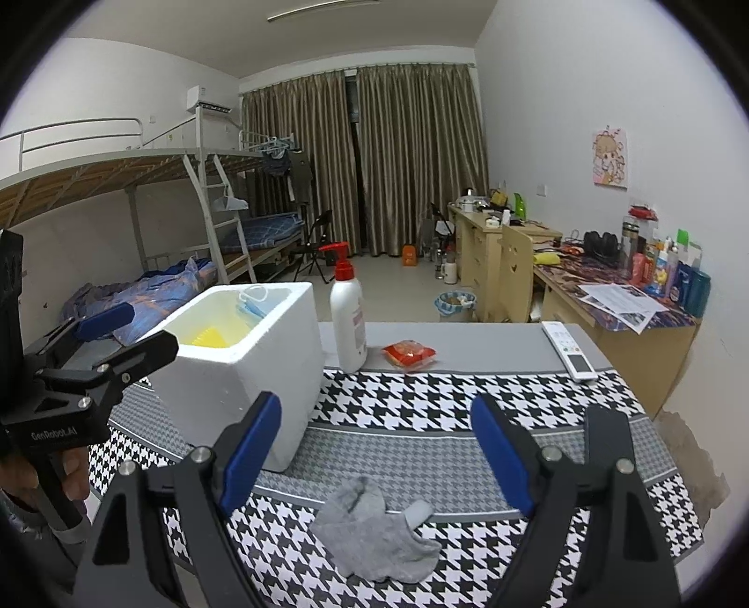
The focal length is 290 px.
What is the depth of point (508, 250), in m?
1.147
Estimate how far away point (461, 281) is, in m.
2.725
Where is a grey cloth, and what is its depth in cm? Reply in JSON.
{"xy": [370, 543], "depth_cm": 18.6}
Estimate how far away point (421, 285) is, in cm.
286.3
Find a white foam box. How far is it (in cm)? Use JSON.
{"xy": [209, 387], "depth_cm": 22.7}
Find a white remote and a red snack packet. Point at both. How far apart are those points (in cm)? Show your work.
White remote: at (576, 362), depth ≈ 38.8 cm
Red snack packet: at (407, 353), depth ≈ 44.9 cm
Offset in the image plane ≈ 28.3 cm
Depth offset = 44.9 - 38.8 = 6.1 cm
Distance = √(offset in the image plane² + depth offset²) = √(28.3² + 6.1²) = 28.9 cm
